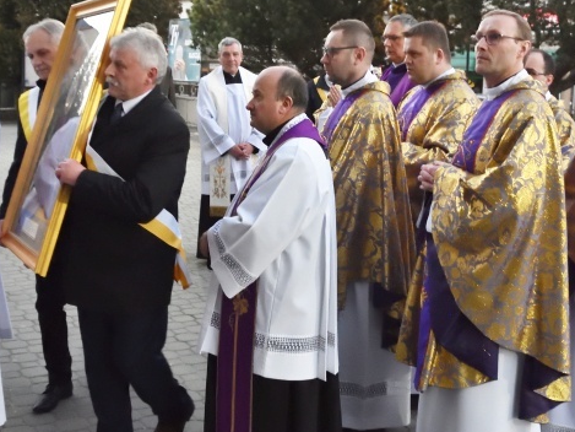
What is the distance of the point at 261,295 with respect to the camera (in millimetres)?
3583

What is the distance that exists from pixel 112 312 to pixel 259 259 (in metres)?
0.72

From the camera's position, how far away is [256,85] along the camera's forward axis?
365 centimetres

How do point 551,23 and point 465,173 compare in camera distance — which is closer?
point 465,173

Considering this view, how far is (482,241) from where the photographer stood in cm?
365

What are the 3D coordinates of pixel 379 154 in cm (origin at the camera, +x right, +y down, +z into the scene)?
(45, -31, 448)

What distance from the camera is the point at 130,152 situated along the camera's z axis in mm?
3674

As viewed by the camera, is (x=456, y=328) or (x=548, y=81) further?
(x=548, y=81)

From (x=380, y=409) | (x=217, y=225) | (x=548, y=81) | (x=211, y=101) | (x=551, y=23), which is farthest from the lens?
(x=551, y=23)

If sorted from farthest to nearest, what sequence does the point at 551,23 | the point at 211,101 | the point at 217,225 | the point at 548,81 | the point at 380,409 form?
the point at 551,23, the point at 211,101, the point at 548,81, the point at 380,409, the point at 217,225

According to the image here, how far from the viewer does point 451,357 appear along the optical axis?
3.70 metres

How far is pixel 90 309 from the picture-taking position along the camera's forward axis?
12.4 feet

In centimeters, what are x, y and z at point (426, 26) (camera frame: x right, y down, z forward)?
(73, -100, 482)

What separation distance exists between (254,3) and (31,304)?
19.6m

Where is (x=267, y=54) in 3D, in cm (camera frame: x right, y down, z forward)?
(-57, -464, 2599)

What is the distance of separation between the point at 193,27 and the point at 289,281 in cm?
2531

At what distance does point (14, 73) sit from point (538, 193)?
26240 mm

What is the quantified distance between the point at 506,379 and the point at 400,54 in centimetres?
277

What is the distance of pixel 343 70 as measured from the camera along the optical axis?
4.57 meters

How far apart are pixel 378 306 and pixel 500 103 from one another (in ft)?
4.16

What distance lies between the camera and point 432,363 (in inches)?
148

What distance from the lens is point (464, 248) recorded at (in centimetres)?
369

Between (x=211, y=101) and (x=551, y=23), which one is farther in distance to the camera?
(x=551, y=23)
